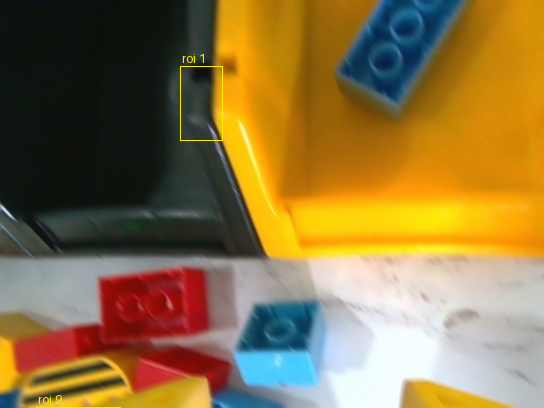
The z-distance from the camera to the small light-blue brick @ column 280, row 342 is 16 cm.
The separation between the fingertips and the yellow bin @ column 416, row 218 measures 8 cm.
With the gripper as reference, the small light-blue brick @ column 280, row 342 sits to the left.
